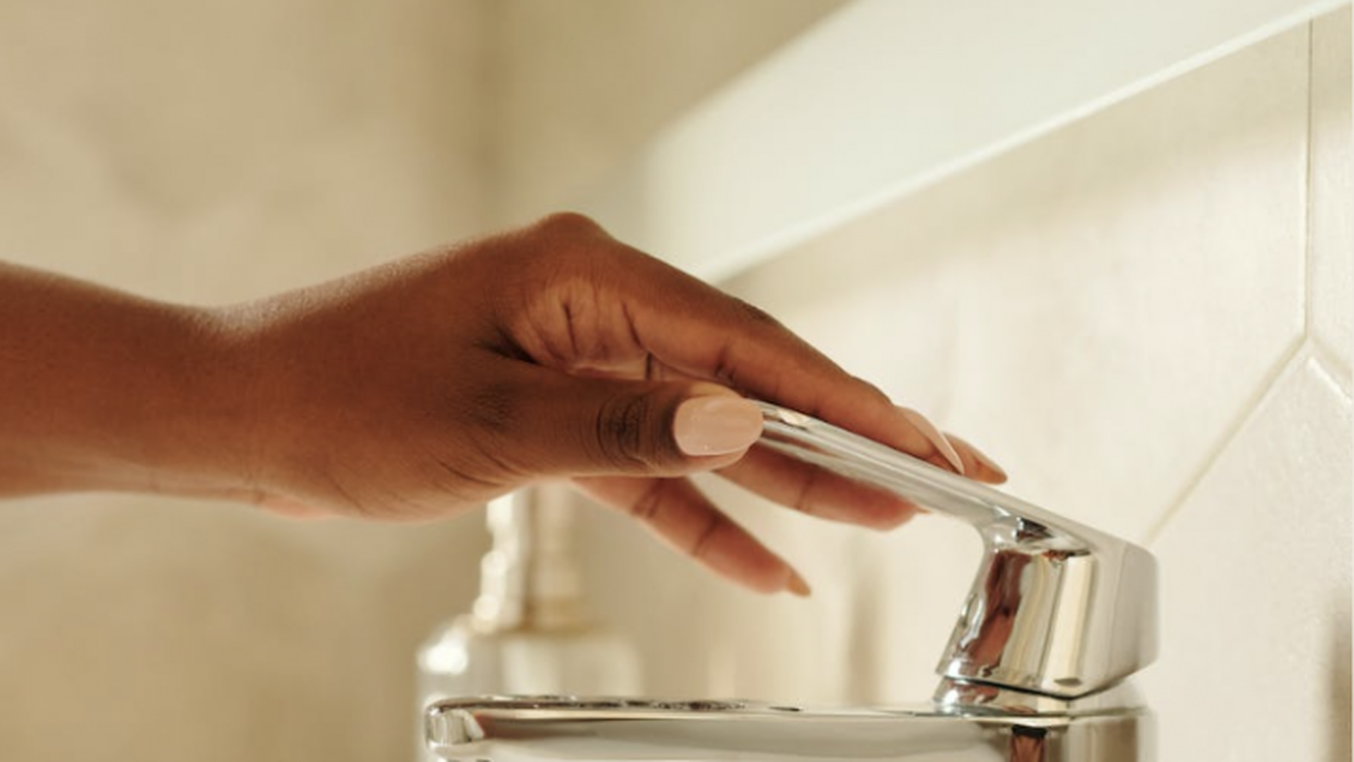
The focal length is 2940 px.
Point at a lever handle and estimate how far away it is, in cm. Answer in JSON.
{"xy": [1023, 573], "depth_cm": 57.2}
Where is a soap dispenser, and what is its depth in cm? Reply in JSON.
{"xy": [527, 662], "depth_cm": 87.0}
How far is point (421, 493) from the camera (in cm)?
60.6
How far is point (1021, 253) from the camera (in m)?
0.704
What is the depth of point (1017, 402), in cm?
70.4
